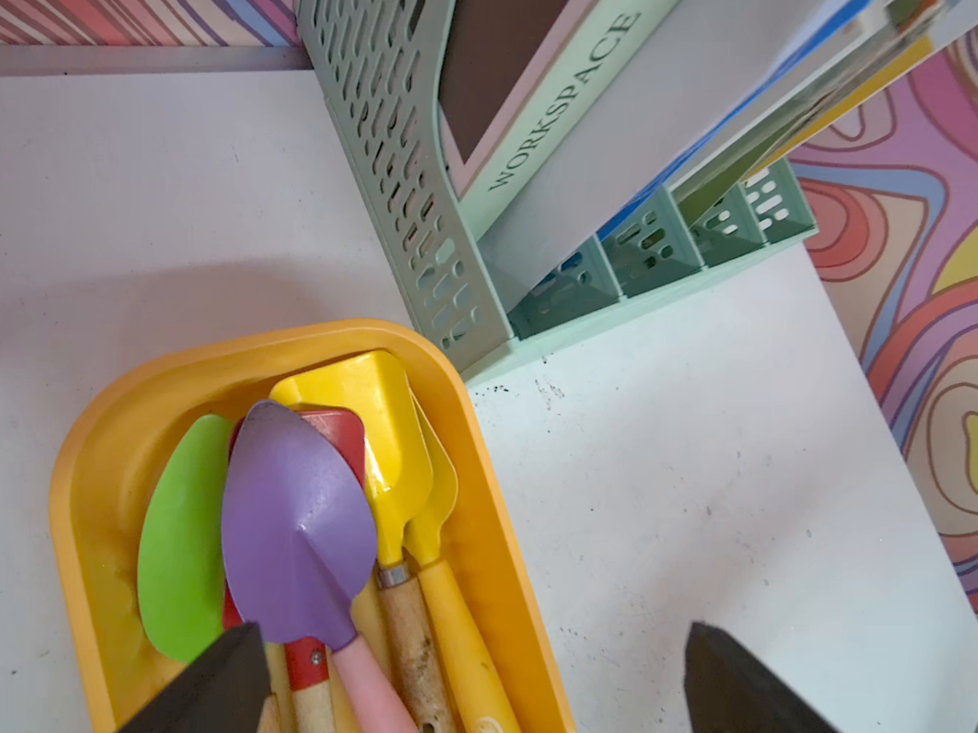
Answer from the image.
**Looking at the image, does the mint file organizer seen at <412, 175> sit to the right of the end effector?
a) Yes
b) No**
b)

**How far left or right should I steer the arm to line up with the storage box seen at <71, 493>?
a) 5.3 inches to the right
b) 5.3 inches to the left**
b)

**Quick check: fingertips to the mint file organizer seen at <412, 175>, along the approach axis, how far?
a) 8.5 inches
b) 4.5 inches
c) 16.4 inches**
a)

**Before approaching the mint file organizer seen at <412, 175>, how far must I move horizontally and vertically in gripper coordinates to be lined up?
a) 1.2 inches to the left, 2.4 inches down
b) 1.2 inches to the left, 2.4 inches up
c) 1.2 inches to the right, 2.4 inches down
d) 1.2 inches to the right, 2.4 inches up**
b)

